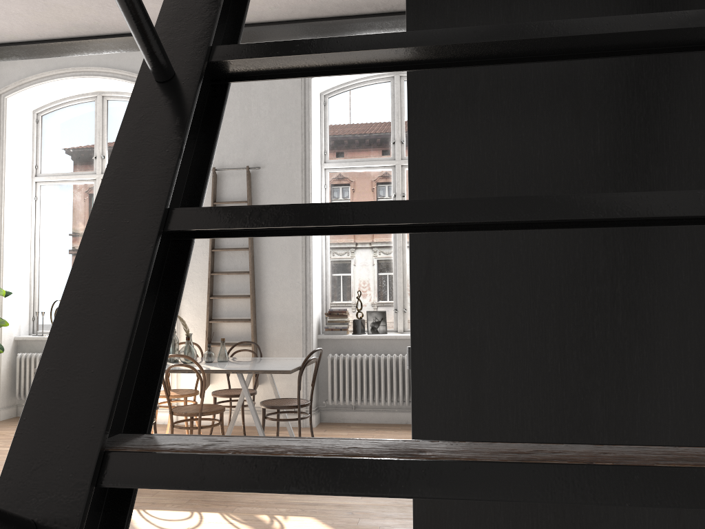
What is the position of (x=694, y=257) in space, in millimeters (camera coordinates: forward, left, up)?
(1106, -619, 21)

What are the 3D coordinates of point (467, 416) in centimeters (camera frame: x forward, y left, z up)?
(115, -22, -28)

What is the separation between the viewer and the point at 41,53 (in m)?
2.77

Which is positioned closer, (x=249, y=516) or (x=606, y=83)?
(x=606, y=83)

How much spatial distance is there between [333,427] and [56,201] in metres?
4.43

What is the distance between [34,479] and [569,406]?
92 cm

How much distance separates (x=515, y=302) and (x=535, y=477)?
29.0 inches

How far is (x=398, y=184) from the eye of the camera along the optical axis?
6.89 metres

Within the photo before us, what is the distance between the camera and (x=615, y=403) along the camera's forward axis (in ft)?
3.65

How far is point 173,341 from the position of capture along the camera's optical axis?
5.52 m

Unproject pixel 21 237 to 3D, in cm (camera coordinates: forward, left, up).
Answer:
(737, 399, 38)

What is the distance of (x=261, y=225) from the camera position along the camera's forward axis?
59 cm

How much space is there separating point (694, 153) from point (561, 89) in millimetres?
266

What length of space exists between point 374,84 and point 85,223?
3.90 meters

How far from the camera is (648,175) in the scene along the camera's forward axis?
1.12m

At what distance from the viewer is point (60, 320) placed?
55 cm

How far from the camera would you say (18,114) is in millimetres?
7351

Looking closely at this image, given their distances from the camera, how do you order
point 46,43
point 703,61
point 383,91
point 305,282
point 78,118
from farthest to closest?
point 78,118
point 383,91
point 305,282
point 46,43
point 703,61

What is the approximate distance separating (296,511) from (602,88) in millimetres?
3365

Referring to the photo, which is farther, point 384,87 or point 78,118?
point 78,118

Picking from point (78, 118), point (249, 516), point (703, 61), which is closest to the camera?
point (703, 61)

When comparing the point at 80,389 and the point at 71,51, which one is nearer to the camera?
the point at 80,389

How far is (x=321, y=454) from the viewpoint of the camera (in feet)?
1.56
